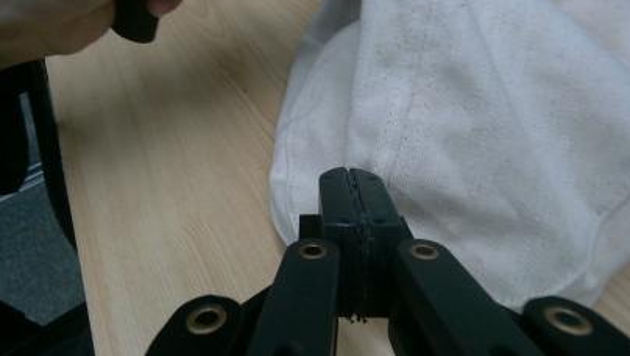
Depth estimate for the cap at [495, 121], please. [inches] About 4.4 in.
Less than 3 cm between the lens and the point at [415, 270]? No.
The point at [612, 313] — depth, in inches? About 4.6 in.
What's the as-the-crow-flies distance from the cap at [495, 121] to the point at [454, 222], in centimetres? About 3.8 cm.
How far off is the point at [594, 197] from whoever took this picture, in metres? About 0.128 m.
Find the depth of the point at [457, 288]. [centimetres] About 5.9 cm.
